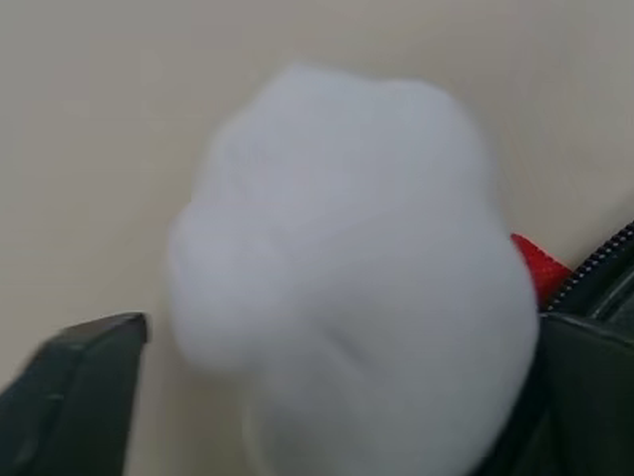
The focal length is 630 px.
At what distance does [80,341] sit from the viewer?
0.077 metres

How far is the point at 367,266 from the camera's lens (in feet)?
0.281

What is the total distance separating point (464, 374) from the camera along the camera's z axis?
0.085 metres

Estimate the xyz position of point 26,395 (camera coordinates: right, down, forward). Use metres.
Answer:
(-0.032, 0.018, 0.067)

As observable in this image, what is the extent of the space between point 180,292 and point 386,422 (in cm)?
3.4

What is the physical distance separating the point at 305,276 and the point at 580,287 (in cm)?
5.7

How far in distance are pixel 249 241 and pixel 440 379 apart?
3.3 centimetres

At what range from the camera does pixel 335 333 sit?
8.3 centimetres

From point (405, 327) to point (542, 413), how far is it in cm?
2.7

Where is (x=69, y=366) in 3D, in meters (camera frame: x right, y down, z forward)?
(-0.029, 0.015, 0.071)

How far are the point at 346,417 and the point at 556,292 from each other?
0.168 feet

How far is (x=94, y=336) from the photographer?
78 mm

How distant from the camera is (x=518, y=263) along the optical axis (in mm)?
100

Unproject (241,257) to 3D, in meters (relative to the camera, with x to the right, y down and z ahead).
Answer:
(-0.011, 0.003, 0.087)

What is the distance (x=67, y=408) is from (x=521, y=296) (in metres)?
0.065

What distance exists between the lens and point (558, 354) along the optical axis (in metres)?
0.086

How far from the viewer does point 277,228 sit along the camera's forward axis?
0.089 m

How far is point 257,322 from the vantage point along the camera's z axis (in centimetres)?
8.4
